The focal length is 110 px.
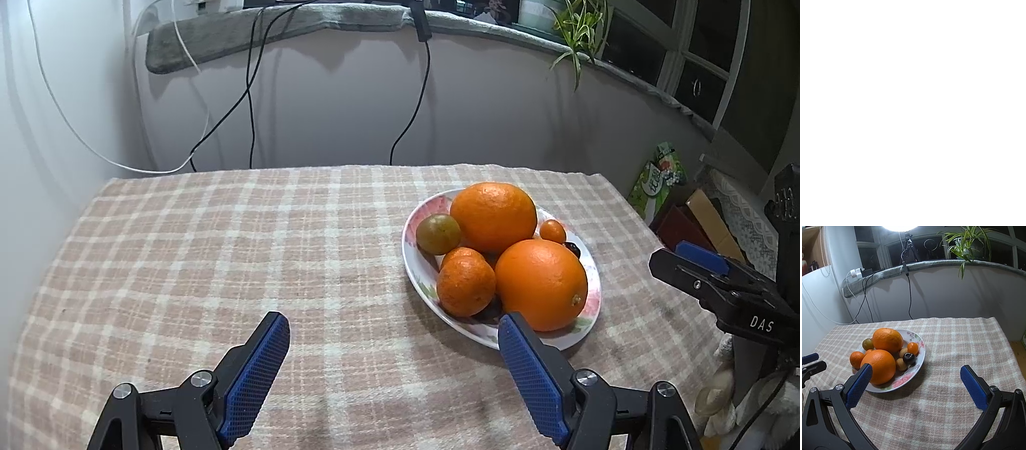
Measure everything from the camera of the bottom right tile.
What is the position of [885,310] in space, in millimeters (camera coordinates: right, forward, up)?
(-162, 569, 152)

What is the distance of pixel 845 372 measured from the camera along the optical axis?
241 mm

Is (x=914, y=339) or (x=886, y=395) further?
(x=914, y=339)

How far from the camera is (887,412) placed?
0.151 metres

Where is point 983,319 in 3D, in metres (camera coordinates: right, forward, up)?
(0.231, 0.296, 0.060)

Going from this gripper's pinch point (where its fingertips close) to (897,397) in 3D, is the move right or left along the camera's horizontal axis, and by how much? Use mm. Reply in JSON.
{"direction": "left", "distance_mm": 34}

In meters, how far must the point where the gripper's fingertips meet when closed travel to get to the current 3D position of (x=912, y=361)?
0.065

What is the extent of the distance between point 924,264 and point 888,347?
1.190ft

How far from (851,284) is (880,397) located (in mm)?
609

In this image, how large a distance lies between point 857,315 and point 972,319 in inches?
26.38

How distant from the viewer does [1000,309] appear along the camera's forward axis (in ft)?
1.255

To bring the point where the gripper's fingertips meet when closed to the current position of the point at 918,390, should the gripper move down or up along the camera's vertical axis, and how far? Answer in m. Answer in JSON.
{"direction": "down", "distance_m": 0.064}

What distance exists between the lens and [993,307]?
1.284 feet

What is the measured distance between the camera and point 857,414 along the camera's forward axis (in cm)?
14.8

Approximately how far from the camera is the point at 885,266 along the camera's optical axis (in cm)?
102.1

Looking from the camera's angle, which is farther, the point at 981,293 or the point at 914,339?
the point at 981,293

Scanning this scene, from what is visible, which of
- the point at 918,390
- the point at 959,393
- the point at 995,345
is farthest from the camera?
the point at 995,345

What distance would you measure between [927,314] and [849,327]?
400mm

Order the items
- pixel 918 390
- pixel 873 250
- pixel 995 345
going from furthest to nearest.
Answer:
pixel 873 250 → pixel 995 345 → pixel 918 390

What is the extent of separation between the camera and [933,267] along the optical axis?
0.357m

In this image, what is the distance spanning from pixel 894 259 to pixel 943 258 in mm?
594

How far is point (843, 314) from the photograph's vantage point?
23.43 inches

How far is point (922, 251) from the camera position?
88.5 cm

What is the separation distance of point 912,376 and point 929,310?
0.396 metres

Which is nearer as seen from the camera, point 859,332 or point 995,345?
point 995,345

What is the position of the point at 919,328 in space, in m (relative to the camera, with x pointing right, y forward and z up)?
(0.017, 0.330, 0.029)

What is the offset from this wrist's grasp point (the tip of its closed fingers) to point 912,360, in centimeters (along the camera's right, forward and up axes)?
(-0.5, 6.4, -0.8)
